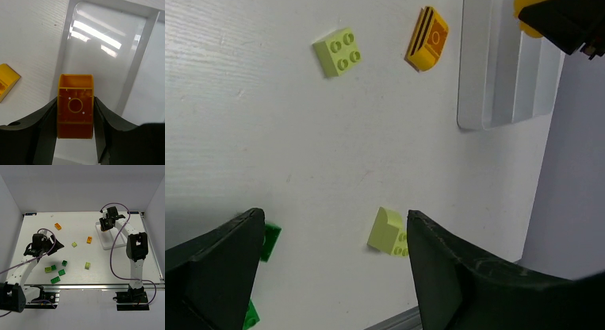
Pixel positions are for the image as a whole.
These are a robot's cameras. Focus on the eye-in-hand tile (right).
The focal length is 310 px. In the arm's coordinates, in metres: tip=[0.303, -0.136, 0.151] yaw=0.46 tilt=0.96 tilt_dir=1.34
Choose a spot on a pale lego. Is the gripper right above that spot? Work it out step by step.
Pale lego: at (338, 51)
Spot straight below the gripper: (227, 177)
Offset right in the image ≈ 0.094 m
Offset up in the image ≈ 0.102 m
Image right, in the arm's axes = (cos(yaw), sin(yaw)) = (cos(0.46), sin(0.46)) = (0.896, 0.444)
Image up, in the arm's axes = (-sin(yaw), cos(yaw)) = (-0.444, 0.896)
Move = offset right × image right + offset up × image up = 0.094 × (0.896, 0.444) + 0.102 × (-0.444, 0.896) = (0.039, 0.133) m
Target = tip + move = (0.303, -0.136) + (0.039, 0.133) = (0.342, -0.003) m
Distance to move = √(0.039² + 0.133²) = 0.139 m
Lined up (within 0.02 m)? 0.139 ≥ 0.02, so no
